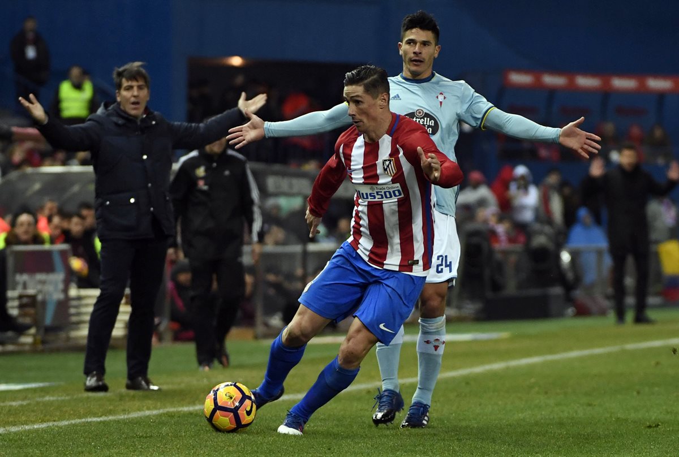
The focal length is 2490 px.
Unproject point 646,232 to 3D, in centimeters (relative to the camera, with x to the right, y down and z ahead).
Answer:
(420, 5, 3409)

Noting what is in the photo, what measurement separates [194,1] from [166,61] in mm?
1771

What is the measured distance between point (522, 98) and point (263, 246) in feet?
85.1

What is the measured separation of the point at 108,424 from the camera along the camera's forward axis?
1428cm

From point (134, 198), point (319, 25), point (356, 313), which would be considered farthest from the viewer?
point (319, 25)

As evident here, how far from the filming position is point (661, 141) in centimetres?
5950

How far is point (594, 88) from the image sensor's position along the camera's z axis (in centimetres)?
5966

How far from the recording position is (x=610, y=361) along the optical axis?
76.7ft

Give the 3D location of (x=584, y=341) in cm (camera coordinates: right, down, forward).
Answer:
(280, 129, 2855)

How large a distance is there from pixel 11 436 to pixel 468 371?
9342 mm

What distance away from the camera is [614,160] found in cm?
5584

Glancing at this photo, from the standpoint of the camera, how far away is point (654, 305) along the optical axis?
45781mm

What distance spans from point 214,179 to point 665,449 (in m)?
10.5

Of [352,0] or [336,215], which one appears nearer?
[336,215]

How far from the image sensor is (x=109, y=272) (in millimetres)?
17891

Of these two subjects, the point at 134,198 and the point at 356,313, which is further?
the point at 134,198

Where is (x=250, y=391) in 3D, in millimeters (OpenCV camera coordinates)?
(-498, 909, 13914)

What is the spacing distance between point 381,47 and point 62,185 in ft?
72.3

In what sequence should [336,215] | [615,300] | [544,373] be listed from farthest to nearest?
[336,215], [615,300], [544,373]

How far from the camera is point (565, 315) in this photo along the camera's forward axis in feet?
136

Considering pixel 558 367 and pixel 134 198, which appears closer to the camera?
pixel 134 198

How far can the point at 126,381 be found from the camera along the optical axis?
63.4 feet

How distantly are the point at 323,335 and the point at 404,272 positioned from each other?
20185 millimetres
